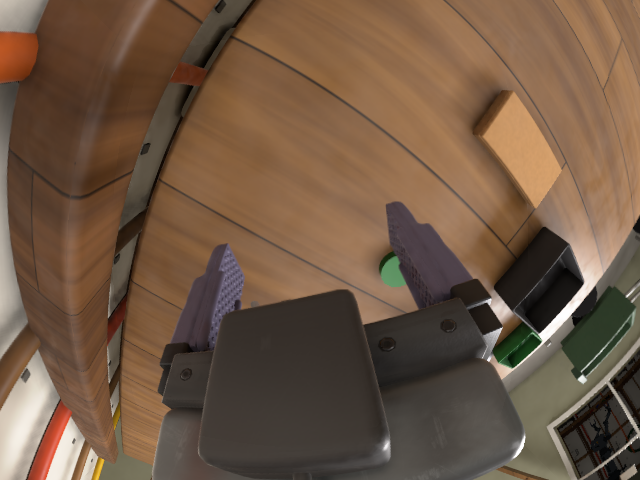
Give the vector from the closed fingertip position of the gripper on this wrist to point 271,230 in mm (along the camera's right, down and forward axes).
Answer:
(-39, -10, 82)

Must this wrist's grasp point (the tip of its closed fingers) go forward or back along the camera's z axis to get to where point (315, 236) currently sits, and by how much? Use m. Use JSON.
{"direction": "forward", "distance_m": 0.088}

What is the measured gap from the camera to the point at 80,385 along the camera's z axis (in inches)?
9.54

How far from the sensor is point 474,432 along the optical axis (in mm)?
38

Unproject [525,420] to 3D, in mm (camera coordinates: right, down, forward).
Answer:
(2325, 2042, 1852)

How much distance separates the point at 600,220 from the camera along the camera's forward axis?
0.259 meters

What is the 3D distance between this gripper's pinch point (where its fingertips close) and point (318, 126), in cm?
10.1

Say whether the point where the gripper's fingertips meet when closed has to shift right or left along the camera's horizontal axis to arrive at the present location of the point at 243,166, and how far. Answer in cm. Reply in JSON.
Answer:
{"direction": "left", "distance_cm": 5.8}

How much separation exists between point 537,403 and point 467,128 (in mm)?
3435

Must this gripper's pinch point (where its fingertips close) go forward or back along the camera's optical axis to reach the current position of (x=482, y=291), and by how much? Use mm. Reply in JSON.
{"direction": "back", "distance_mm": 80}

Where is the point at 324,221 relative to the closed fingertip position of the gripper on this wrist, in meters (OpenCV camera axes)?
(0.010, -0.018, 0.081)

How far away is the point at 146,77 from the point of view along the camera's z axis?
0.420 feet

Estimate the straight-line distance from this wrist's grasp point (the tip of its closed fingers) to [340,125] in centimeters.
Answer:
10.5

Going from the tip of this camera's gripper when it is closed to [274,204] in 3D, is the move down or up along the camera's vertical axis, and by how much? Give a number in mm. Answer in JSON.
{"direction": "up", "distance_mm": 33}

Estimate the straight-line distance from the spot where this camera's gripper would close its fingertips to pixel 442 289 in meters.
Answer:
0.088

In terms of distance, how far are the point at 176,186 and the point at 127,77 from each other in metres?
0.117

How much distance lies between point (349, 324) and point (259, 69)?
7.96 inches

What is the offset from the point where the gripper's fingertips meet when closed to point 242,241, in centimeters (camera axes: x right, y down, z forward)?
(-6.8, 0.0, 8.6)

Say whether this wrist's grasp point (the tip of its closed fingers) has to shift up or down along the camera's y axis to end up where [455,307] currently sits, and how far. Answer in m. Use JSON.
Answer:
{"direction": "down", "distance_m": 0.018}

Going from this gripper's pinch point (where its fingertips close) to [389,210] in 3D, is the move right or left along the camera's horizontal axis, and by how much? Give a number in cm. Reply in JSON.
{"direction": "right", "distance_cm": 4.4}
